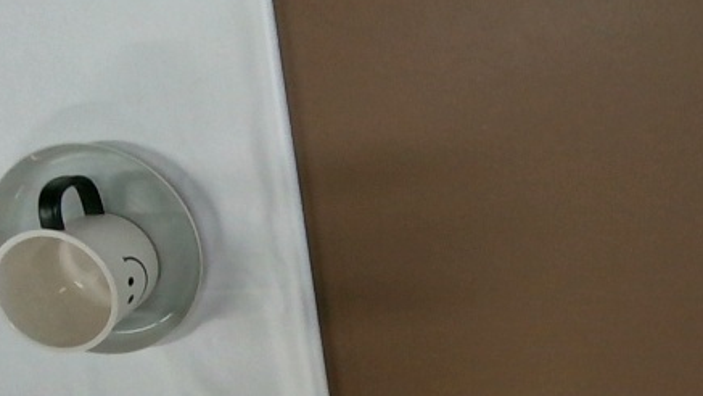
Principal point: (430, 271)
Query: Suppose the camera sits at the origin with axes x right, y down, z forward. Where, in millimetres, is the white mug?
Result: -313, 8, 533
Query: Using a camera-centered coordinate system with x right, y down, z forward, where is the handle, in millimetres?
Result: -274, -45, 444
